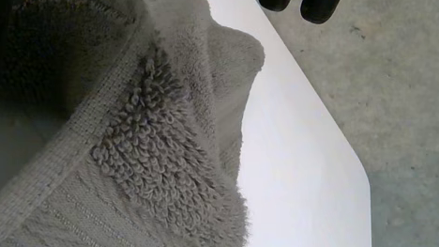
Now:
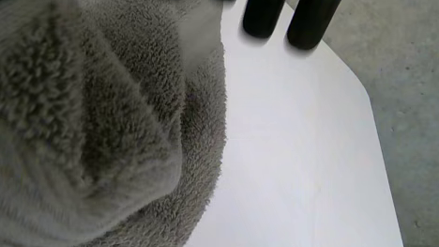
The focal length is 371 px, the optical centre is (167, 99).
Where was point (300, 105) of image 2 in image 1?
[302, 196]
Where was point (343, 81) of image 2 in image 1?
[348, 169]
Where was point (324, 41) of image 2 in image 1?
[336, 123]
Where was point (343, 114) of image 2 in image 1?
[341, 206]
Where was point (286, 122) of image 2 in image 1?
[285, 214]
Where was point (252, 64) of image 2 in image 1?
[265, 150]
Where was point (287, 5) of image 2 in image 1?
[309, 83]
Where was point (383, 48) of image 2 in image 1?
[392, 143]
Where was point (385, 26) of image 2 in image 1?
[398, 124]
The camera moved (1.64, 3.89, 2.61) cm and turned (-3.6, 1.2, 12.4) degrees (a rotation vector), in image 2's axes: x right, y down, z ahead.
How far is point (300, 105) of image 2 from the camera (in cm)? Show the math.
Same point in image 1: (302, 196)
Lens distortion: small
Without the rotation = (302, 196) rotated by (3.6, -1.2, -12.4) degrees = (307, 141)
Shift in y = 141 − 105 = 36 px
Pixels from centre = 141 − 99 = 42 px
Depth = (focal length × move down − pixels from centre × move ahead) ÷ shift = (371 × 3.89 − 42 × 2.61) ÷ 36 = (1443.19 − 109.62) ÷ 36 = 1333.57 ÷ 36 = 37.0 cm
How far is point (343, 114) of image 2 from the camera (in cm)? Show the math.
Same point in image 1: (341, 206)
Lens distortion: small
Without the rotation = (341, 206) rotated by (3.6, -1.2, -12.4) degrees = (345, 143)
Shift in y = 143 − 114 = 29 px
Pixels from centre = 143 − 99 = 44 px
Depth = (focal length × move down − pixels from centre × move ahead) ÷ shift = (371 × 3.89 − 44 × 2.61) ÷ 29 = (1443.19 − 114.84) ÷ 29 = 1328.35 ÷ 29 = 45.8 cm
